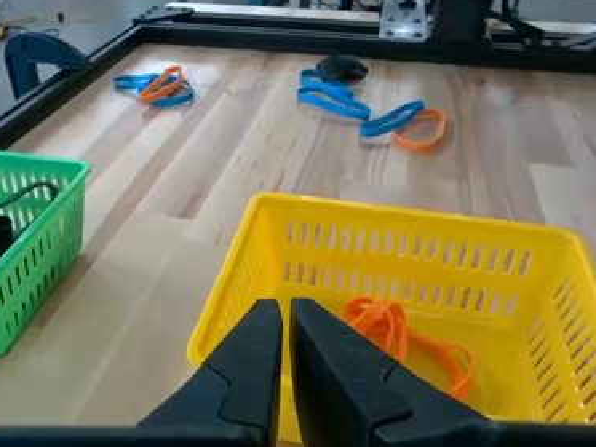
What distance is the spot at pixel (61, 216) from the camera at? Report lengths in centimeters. The depth is 26.1 cm.
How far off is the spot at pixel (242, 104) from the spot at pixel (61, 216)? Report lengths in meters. They're about 0.257 m apart.
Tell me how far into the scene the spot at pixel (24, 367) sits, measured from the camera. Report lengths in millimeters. Depth: 236 mm.
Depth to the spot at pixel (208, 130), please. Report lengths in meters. I'd estimate 0.441 m.
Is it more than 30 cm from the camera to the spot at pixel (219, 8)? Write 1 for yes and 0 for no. 1
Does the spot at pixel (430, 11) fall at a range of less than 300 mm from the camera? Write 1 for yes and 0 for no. 0
